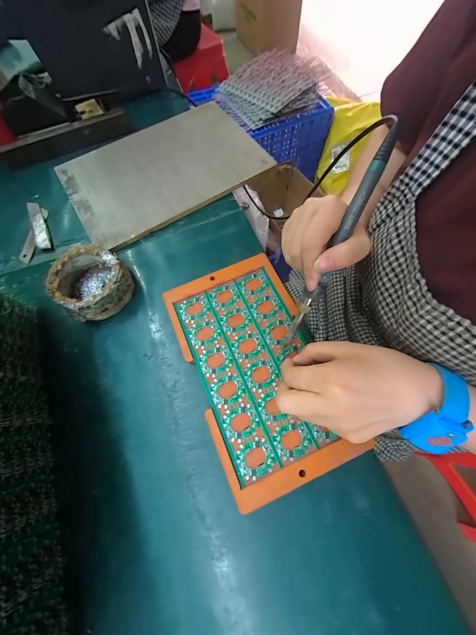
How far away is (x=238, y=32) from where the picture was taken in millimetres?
1756

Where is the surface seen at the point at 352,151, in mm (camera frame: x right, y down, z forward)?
(467, -678, 938)

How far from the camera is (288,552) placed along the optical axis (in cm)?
20.5

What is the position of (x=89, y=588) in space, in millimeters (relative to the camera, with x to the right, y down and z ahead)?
(-128, 234, 199)

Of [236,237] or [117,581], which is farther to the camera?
[236,237]

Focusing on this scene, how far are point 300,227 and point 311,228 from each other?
1.7cm

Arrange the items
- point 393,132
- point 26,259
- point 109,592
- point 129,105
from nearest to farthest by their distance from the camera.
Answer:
point 393,132 → point 109,592 → point 26,259 → point 129,105

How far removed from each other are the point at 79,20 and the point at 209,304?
46.3 centimetres

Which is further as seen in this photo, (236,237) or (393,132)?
(236,237)

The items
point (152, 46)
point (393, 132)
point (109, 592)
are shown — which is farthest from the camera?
point (152, 46)

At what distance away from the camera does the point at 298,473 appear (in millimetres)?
212

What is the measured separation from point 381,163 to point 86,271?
1.133 ft

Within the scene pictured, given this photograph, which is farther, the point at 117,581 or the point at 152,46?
the point at 152,46

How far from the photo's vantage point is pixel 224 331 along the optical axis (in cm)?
26.8

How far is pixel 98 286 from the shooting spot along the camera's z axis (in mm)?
289

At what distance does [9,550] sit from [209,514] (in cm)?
14.9

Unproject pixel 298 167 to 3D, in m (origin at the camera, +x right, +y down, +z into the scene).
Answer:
(0.280, -0.690, 1.061)

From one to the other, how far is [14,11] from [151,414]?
1.838ft

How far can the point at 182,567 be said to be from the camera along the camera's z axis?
0.203 m

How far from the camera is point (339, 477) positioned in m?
0.223

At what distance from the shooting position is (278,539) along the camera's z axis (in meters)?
0.209

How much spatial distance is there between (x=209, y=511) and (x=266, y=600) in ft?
0.257

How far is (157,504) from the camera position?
0.715 feet
